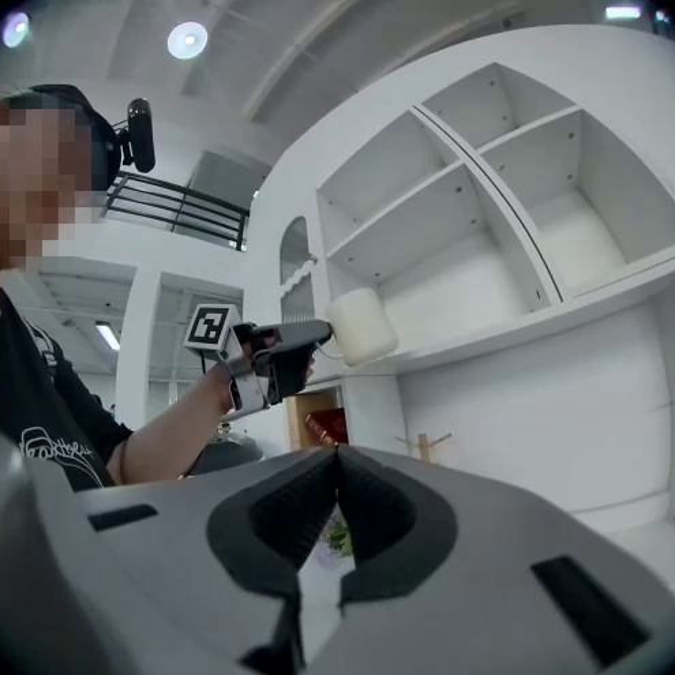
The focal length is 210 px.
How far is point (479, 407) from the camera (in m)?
0.428
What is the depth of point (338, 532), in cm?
44.2
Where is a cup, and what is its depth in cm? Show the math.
Position in the image: (362, 323)
Endpoints: (345, 294), (376, 361)
Apparent span = √((376 − 345)² + (361 − 294)²) = 74 px
True span ≈ 10.4 cm
Depth = focal length × true span / apparent span = 210 × 10.4 / 74 = 29.5 cm
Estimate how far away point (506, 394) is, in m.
0.388
